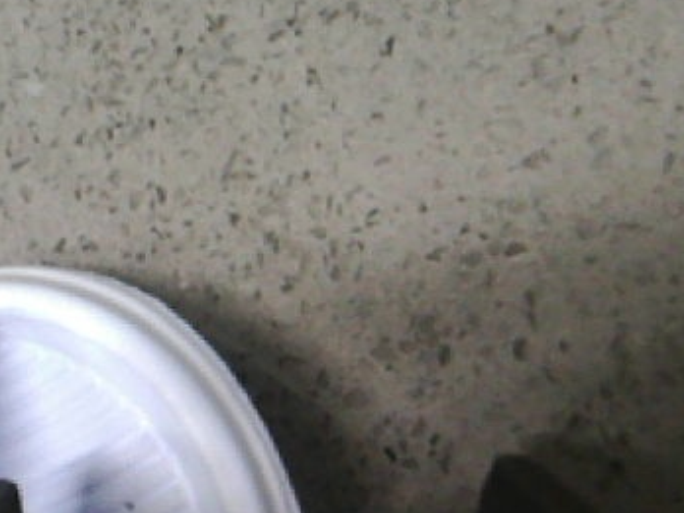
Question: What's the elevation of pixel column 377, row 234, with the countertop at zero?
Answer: Roughly 0 centimetres.

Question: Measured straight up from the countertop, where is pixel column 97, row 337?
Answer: Roughly 3 centimetres.

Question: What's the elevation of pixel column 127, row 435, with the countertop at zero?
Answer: Roughly 2 centimetres.

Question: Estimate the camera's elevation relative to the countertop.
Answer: Roughly 13 centimetres.

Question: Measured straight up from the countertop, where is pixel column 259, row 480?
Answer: Roughly 3 centimetres.

